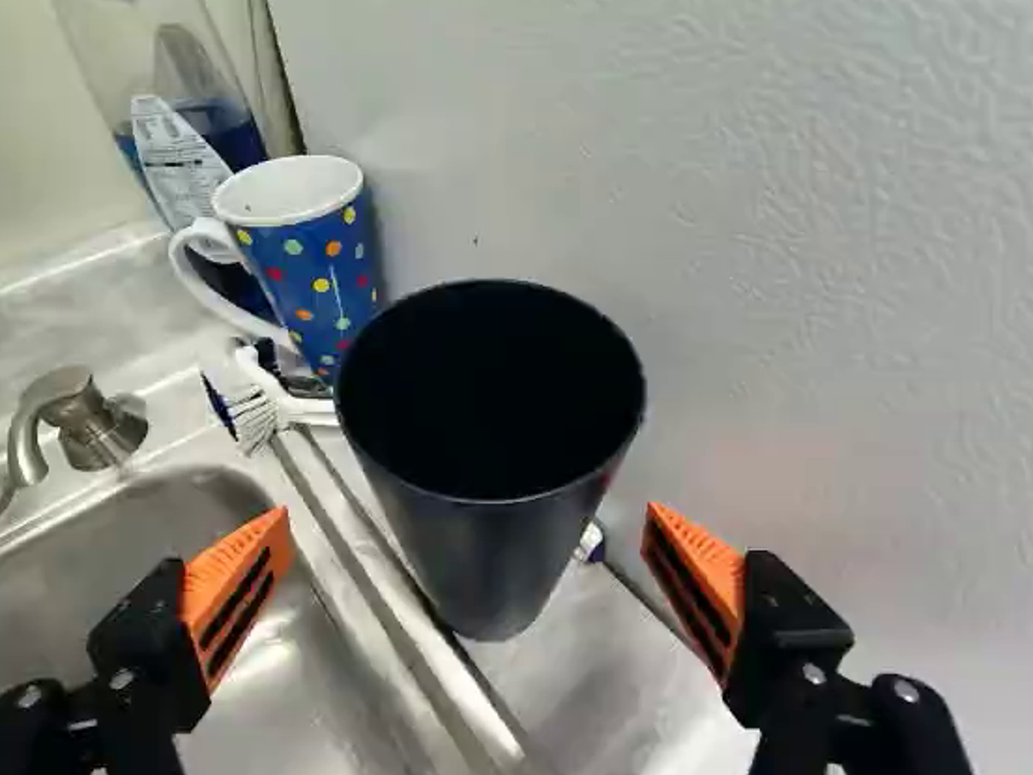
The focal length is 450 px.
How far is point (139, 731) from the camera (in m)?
0.091
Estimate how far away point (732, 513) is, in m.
0.170
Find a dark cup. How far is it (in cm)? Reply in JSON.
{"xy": [493, 395], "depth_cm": 18.5}
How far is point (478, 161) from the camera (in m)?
0.191
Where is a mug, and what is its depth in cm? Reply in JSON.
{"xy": [292, 236], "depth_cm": 24.7}
